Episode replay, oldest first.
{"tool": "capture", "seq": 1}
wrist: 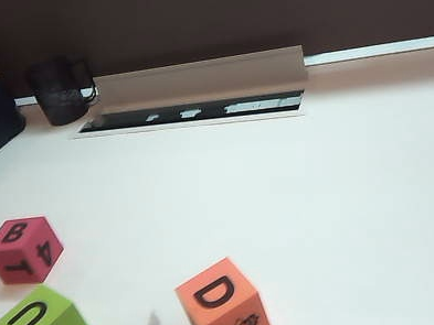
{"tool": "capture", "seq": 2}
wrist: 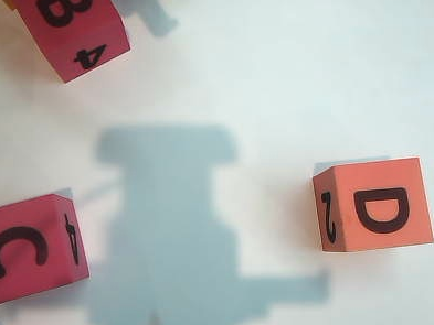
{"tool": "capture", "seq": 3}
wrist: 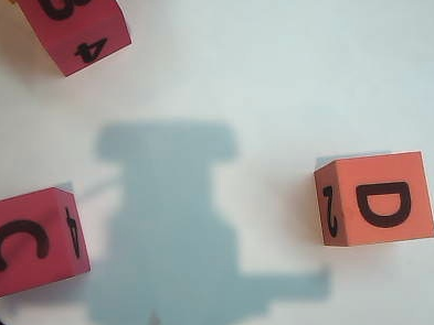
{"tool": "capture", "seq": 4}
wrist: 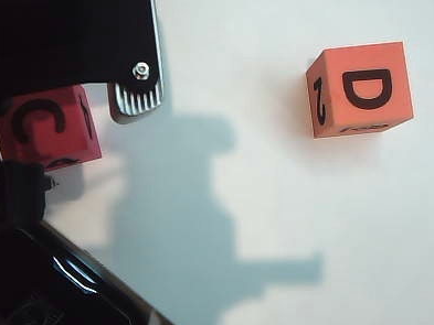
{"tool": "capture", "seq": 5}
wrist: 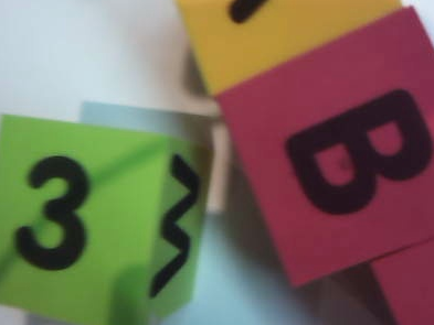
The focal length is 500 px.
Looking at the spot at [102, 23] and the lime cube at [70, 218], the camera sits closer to the lime cube at [70, 218].
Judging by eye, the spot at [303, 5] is 122mm from the camera.
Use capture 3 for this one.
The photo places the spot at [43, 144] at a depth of 332mm.
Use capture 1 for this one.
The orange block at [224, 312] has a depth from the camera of 366mm.
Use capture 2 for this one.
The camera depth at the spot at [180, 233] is 331mm.
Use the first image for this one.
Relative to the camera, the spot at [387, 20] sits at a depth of 712mm.
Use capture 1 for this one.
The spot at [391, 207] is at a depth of 482mm.
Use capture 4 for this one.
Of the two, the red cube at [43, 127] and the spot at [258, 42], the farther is the spot at [258, 42].
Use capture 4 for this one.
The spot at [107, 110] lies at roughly 356mm from the camera.
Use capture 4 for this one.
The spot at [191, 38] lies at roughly 366mm from the camera.
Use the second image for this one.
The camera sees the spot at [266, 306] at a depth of 327mm.
